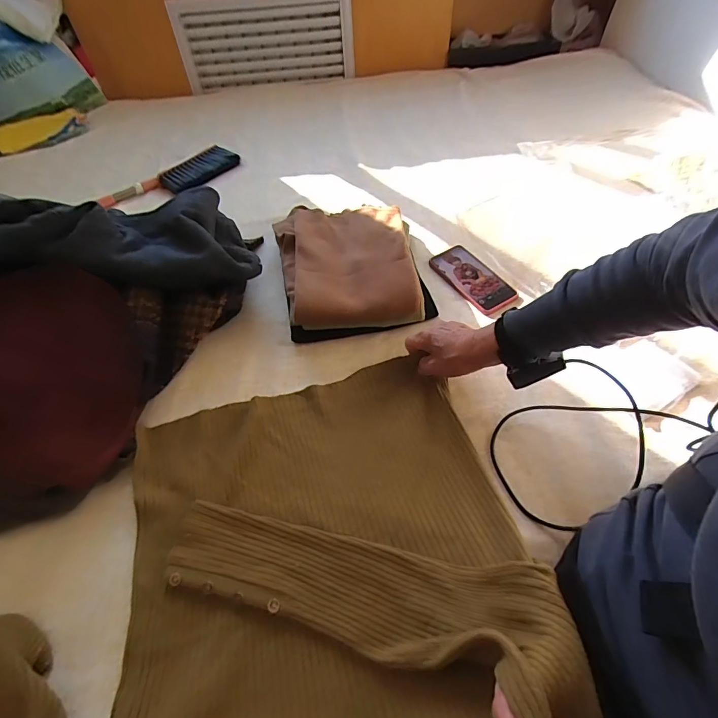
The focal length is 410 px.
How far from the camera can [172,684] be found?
373 mm

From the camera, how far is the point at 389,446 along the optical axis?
1.801 feet

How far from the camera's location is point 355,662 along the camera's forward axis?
0.39m

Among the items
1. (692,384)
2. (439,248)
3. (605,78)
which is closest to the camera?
(692,384)

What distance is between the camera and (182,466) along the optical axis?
1.690 feet

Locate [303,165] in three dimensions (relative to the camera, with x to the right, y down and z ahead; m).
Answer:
(-0.136, -0.472, 0.995)

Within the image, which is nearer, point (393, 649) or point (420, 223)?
point (393, 649)

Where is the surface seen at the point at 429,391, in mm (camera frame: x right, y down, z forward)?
(101, 47, 588)

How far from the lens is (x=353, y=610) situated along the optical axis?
41.4cm

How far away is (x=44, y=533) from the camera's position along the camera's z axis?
477 millimetres

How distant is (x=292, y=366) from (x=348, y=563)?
303 mm

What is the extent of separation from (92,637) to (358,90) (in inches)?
54.03

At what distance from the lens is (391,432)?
56.0 cm

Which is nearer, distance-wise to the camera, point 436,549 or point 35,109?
point 436,549

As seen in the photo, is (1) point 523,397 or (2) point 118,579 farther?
(1) point 523,397

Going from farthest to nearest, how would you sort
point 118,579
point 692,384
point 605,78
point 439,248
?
point 605,78, point 439,248, point 692,384, point 118,579

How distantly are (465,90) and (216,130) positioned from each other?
71.0 cm

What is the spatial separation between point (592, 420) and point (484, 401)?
14.0 centimetres

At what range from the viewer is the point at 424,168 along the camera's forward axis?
1.01m

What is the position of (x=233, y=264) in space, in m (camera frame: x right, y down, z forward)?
(-0.189, -0.142, 0.616)

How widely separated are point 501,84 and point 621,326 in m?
1.12

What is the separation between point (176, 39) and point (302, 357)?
1.21 meters

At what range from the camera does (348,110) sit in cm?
115.5
